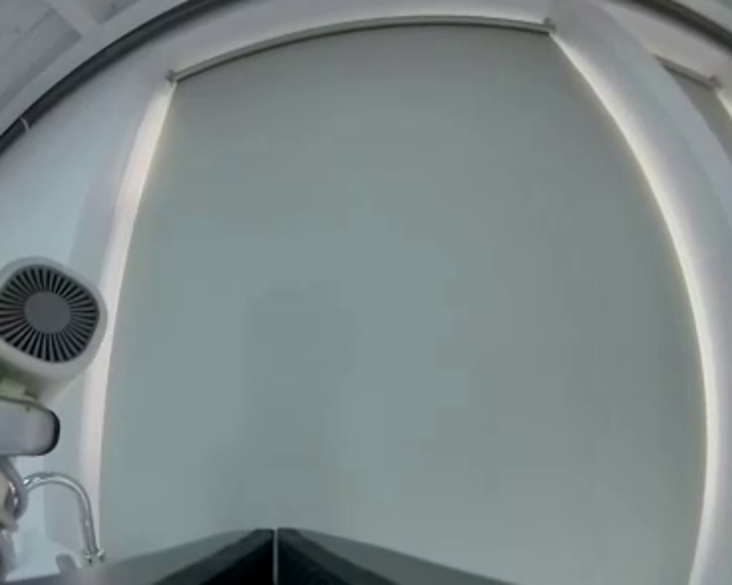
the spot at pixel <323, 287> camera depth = 61 centimeters
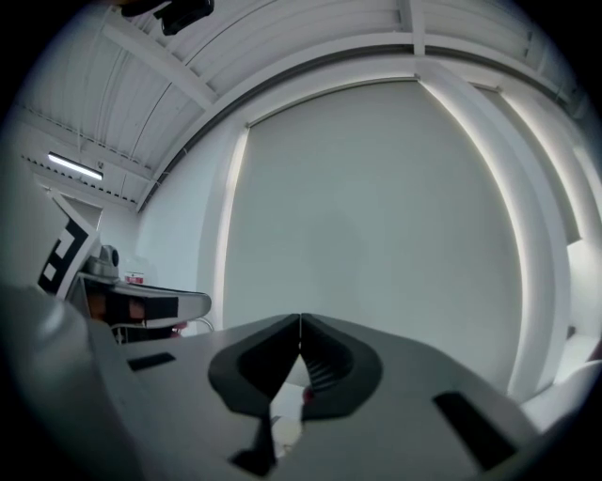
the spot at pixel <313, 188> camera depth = 62 centimeters
